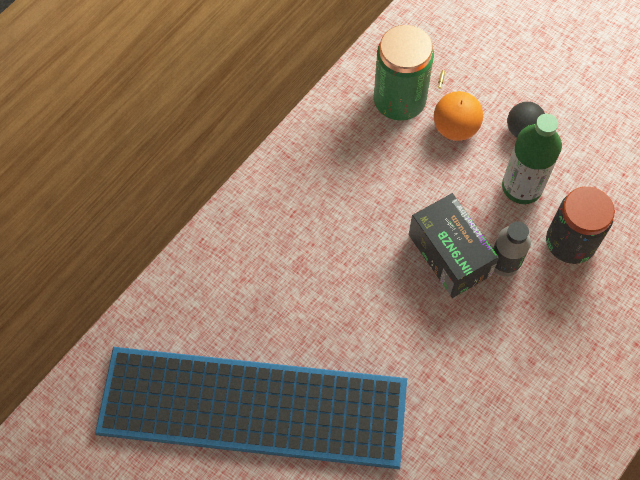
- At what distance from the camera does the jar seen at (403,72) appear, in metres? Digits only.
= 1.46
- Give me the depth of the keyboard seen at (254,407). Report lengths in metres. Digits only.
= 1.38
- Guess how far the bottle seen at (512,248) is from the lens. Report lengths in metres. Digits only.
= 1.40
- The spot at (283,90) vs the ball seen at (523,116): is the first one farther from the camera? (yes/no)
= Yes.
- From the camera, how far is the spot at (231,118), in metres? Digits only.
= 2.01
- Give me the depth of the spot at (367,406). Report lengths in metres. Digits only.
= 1.38
